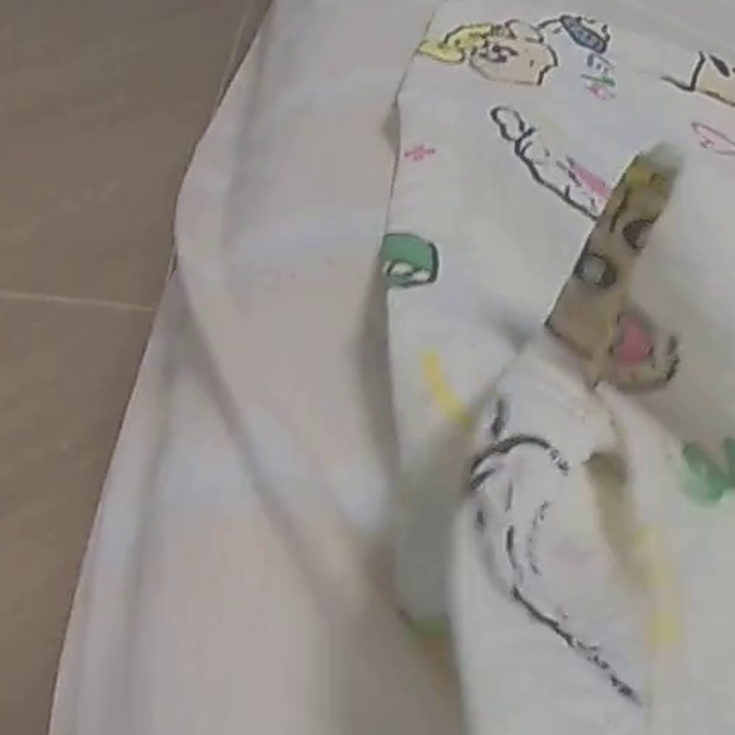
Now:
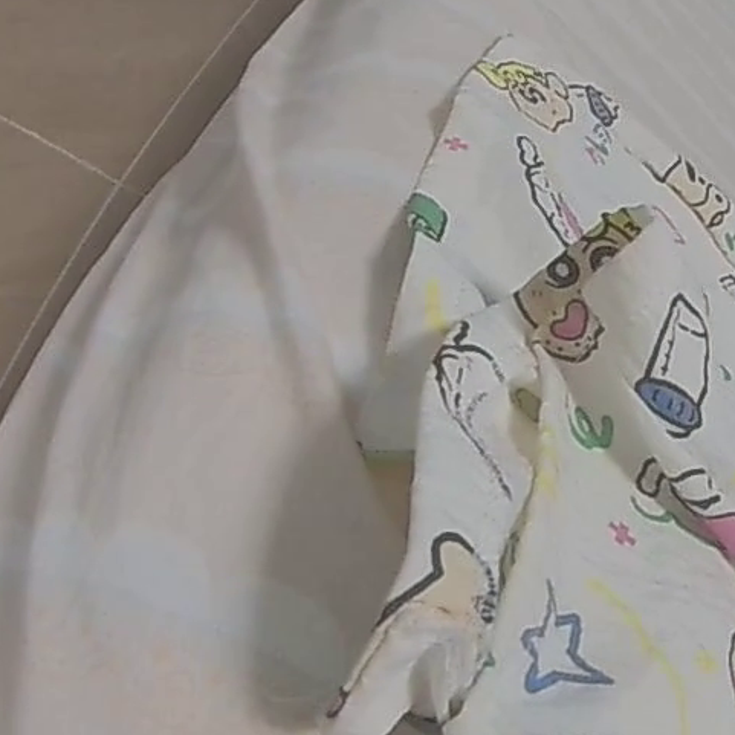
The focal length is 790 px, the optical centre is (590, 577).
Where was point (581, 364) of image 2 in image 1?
[667, 389]
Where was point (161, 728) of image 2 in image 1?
out of view
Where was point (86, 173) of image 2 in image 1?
[123, 313]
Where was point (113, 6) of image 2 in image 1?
[89, 144]
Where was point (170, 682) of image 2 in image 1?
out of view
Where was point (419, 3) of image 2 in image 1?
[337, 9]
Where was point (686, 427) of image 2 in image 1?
out of view
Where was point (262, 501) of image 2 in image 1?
out of view
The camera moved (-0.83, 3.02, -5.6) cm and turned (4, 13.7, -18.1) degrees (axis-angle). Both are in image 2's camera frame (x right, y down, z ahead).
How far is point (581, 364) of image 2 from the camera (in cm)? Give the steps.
Same point in image 1: (667, 389)
Lens distortion: small
Corrected for the turn = (667, 389) rotated by (-4, -13.7, 18.1) degrees = (526, 449)
Parallax in y = 449 - 364 = 85 px
Pixels from centre = 449 - 577 = -128 px
Depth = (focal length × move down - pixels from centre × move ahead) / parallax = (790 × 3.02 - (-128) × (-5.6)) / 85 = (2385.8 - 716.8) / 85 = 1669 / 85 = 19.6 cm
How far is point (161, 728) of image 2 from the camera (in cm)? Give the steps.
Same point in image 1: out of view, so can't triangulate
Depth ≈ 12.8 cm
